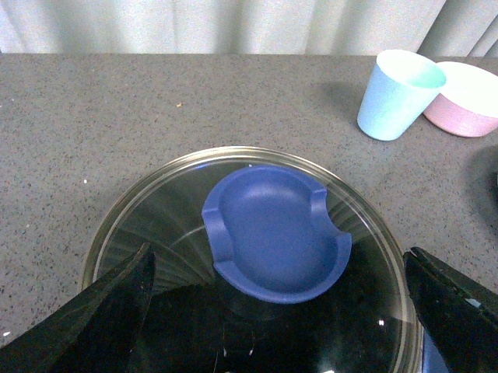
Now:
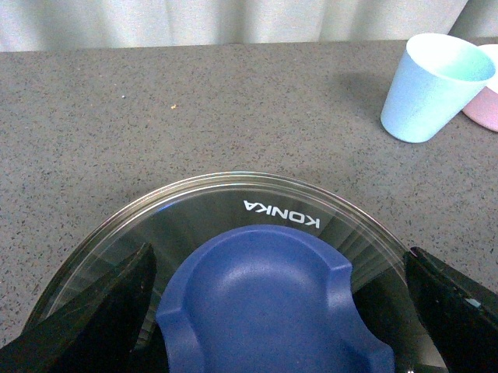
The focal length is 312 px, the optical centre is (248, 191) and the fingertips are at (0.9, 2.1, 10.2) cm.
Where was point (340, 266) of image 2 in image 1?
[319, 190]
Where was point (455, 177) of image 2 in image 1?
[418, 169]
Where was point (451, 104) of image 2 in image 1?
[413, 108]
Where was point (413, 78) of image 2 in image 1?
[382, 86]
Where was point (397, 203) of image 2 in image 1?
[369, 188]
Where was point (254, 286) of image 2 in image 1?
[262, 202]
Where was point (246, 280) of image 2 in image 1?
[256, 198]
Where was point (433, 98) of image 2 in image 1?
[398, 102]
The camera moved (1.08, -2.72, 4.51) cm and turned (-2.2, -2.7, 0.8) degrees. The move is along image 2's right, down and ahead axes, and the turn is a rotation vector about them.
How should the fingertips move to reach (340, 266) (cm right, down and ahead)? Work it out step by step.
In image 1: (319, 190)
Lens distortion: small
Corrected for the turn = (319, 190) rotated by (2.2, 2.7, -0.8) degrees = (335, 177)
Disparity in y = 177 - 266 = -89 px
Pixels from centre = 177 - 191 = -14 px
Depth = (focal length · move down - pixels from centre · move ahead) / disparity = (312 · (-2.72) - (-14) · 4.51) / (-89) = (-848.64 - (-63.14)) / (-89) = -785.5 / (-89) = 8.8 cm
Right of the camera = (x - centre x) · depth / focal length = (340 - 248) · 8.8 / 312 = 2.6 cm
Down from the camera = (y - centre y) · depth / focal length = (266 - 191) · 8.8 / 312 = 2.1 cm
From the fingertips = (right, down, depth) - fingertips = (2.6, 2.1, 8.8) - (0.9, 2.1, 10.2) = (1.7, 0.0, -1.4) cm
Would closing now pinch that exact spot? yes
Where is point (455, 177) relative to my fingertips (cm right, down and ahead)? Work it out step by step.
In image 1: (418, 169)
Lens distortion: small
Corrected for the turn = (418, 169) rotated by (2.2, 2.7, -0.8) degrees = (438, 154)
Disparity in y = 154 - 177 = -23 px
Pixels from centre = 154 - 191 = -37 px
Depth = (focal length · move down - pixels from centre · move ahead) / disparity = (312 · (-2.72) - (-37) · 4.51) / (-23) = (-848.64 - (-166.87)) / (-23) = -681.77 / (-23) = 29.6 cm
Right of the camera ≈ 19.9 cm
Down from the camera ≈ -1.3 cm
From the fingertips = (right, down, depth) - fingertips = (19.9, -1.3, 29.6) - (0.9, 2.1, 10.2) = (19.0, -3.4, 19.4) cm
Would closing now pinch that exact spot? no
